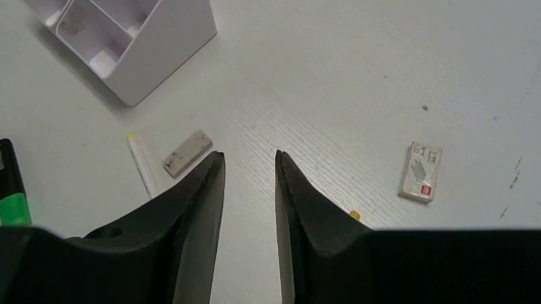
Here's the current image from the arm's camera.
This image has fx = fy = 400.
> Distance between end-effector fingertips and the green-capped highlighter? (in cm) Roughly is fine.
Approximately 38 cm.
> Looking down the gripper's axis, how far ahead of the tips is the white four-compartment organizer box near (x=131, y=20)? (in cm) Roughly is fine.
Approx. 32 cm.
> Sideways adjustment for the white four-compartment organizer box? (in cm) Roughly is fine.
It's 16 cm left.
